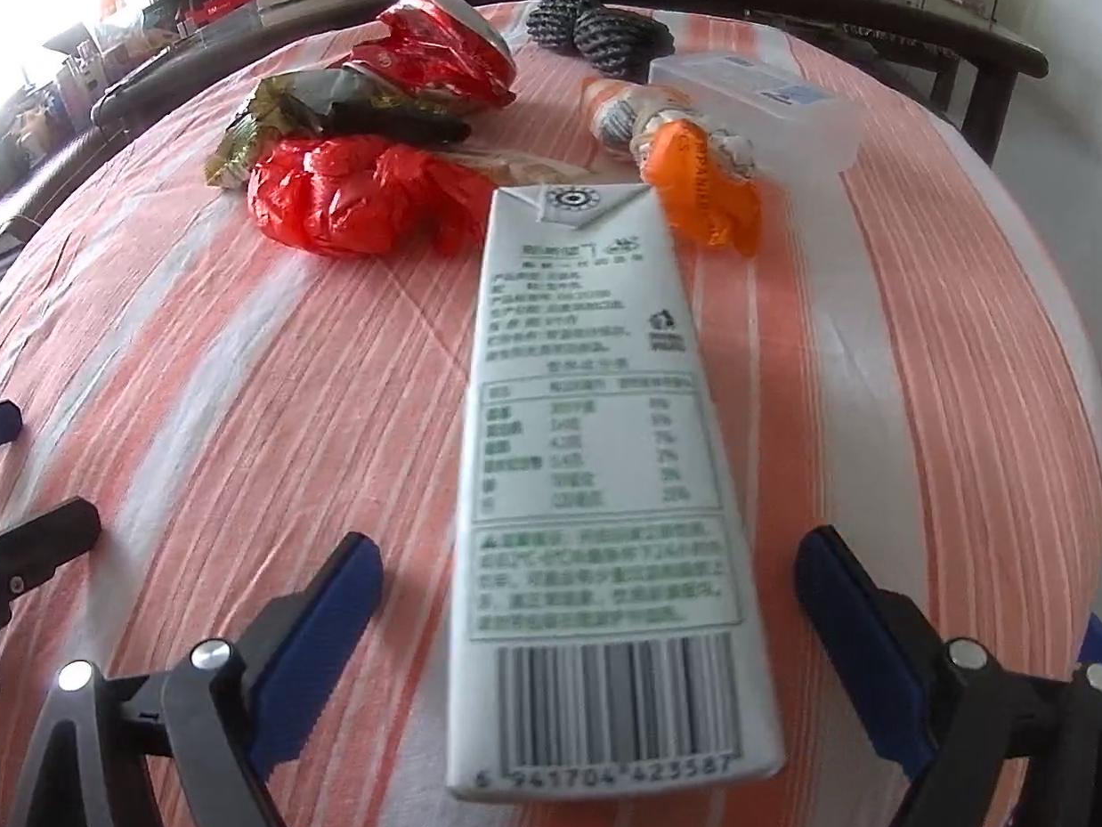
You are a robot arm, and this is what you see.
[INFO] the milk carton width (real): 4 cm
